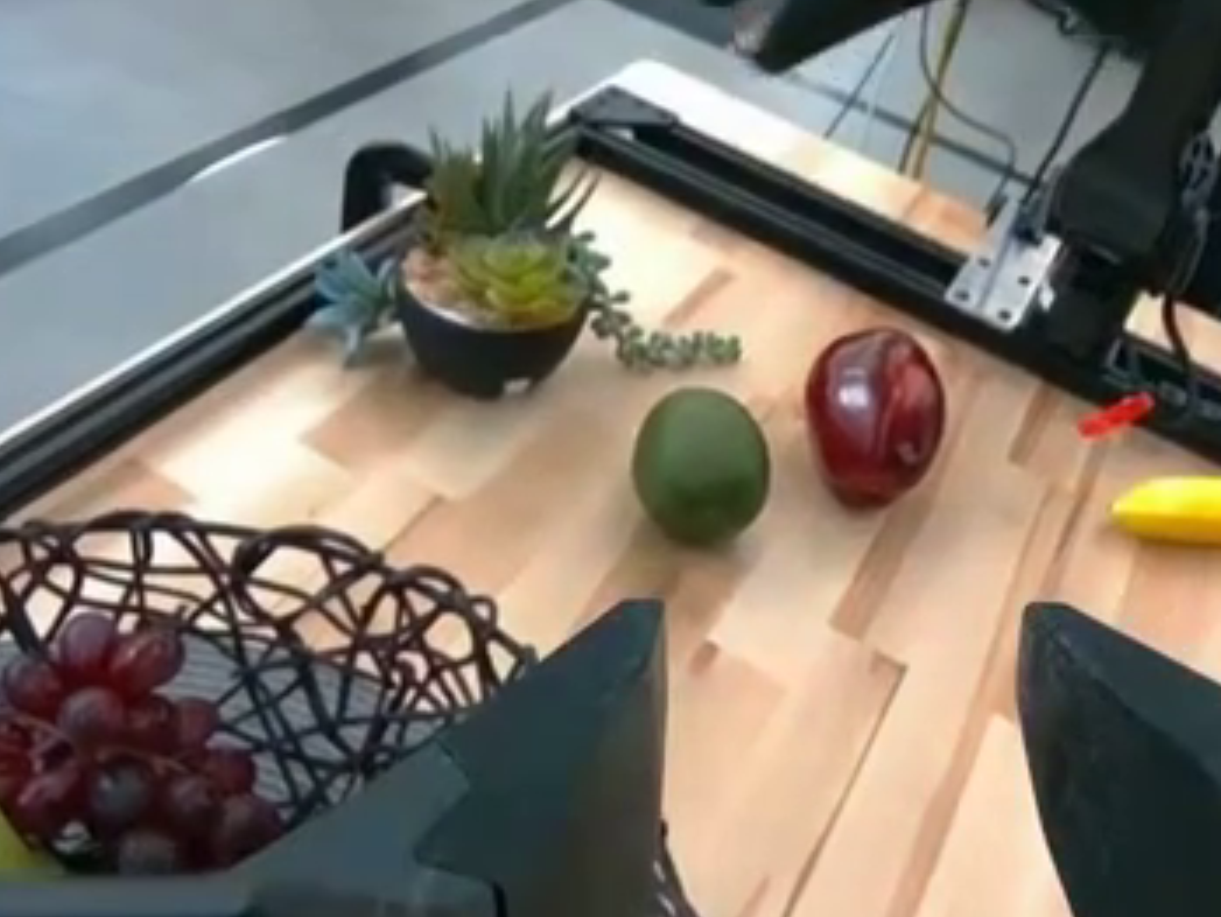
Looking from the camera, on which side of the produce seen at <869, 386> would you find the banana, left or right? Right.
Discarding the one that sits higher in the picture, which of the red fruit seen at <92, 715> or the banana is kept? The red fruit.
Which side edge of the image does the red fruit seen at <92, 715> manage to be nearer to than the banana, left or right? Left.
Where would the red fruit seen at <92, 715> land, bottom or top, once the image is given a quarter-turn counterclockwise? Bottom.
